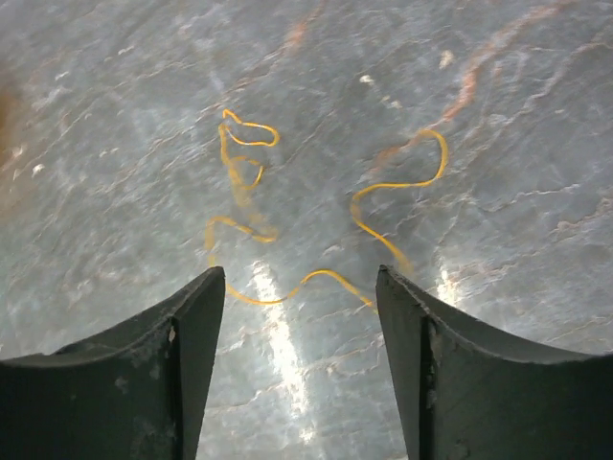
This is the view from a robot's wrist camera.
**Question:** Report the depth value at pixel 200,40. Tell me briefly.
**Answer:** Pixel 200,40 sits 25.9 cm from the camera.

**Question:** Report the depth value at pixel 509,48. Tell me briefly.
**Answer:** Pixel 509,48 sits 21.1 cm from the camera.

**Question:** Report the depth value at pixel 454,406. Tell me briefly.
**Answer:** Pixel 454,406 sits 7.6 cm from the camera.

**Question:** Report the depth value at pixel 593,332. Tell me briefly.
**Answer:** Pixel 593,332 sits 20.4 cm from the camera.

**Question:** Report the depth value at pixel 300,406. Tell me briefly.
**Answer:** Pixel 300,406 sits 24.8 cm from the camera.

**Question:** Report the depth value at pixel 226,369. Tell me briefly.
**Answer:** Pixel 226,369 sits 26.1 cm from the camera.

